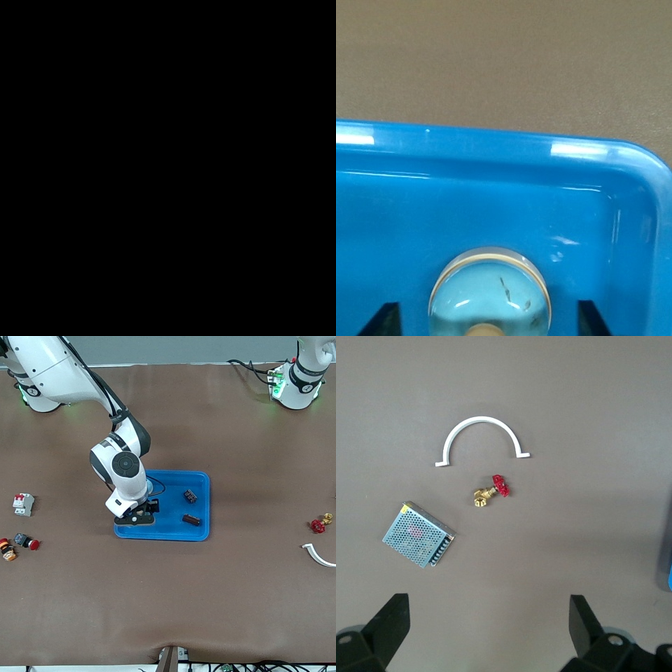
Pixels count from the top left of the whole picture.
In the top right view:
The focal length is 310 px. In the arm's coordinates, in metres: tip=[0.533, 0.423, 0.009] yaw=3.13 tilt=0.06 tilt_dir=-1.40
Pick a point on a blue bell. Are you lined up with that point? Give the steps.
Blue bell: at (491, 311)
Going straight down, the gripper lands at: (488, 308)
Gap right in the image ≈ 0.004 m
Gap up in the image ≈ 0.010 m
Image right, in the arm's axes = (cos(yaw), sin(yaw)) = (cos(3.13), sin(3.13)) = (-1.000, 0.012)
Image up, in the arm's axes = (-sin(yaw), cos(yaw)) = (-0.012, -1.000)
Move = gap right · image right + gap up · image up = 0.004 · (-1.000, 0.012) + 0.010 · (-0.012, -1.000) = (-0.004, -0.010) m
New position = tip + move = (0.533, 0.423) + (-0.004, -0.010) = (0.529, 0.413) m
Length of the move = √((-0.004)² + (-0.010)²) = 0.011 m
Lined up (within 0.02 m)? 0.011 < 0.02, so yes
